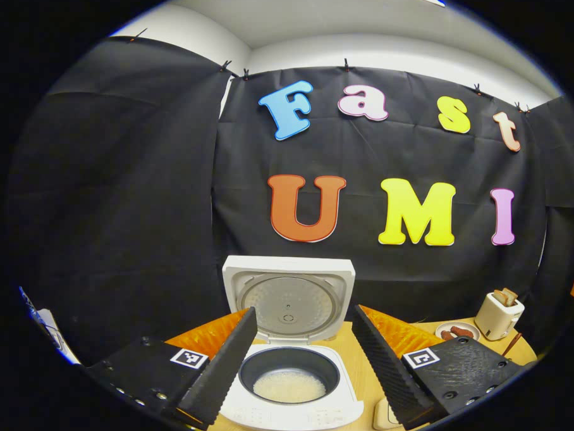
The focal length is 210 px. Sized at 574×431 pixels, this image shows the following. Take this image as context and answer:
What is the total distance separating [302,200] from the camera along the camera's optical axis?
2.816 ft

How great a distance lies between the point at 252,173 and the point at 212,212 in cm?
27.9

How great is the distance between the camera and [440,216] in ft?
2.208

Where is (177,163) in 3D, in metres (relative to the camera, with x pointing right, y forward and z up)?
(-0.458, 0.729, 0.244)

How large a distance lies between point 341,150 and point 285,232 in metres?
0.475

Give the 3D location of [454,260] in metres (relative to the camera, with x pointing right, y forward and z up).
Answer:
(0.704, 0.621, -0.215)

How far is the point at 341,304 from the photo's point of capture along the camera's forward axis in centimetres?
35.7

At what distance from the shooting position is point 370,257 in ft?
2.503

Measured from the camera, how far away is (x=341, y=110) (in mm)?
794

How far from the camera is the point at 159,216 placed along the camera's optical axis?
2.222ft

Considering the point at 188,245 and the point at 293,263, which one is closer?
the point at 293,263

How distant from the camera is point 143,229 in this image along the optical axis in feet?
2.029

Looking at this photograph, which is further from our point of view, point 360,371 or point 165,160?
point 165,160

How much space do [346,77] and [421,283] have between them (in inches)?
46.82

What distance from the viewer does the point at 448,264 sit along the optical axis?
2.070 ft

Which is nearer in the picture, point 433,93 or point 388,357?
point 388,357

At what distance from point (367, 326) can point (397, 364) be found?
0.158ft

